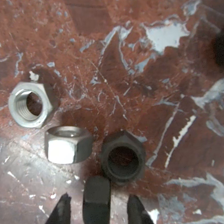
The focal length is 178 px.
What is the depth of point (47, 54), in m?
0.10
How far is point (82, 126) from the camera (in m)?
0.11
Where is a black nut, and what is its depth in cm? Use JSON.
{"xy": [96, 202], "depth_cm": 8.8}
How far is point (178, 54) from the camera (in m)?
0.10
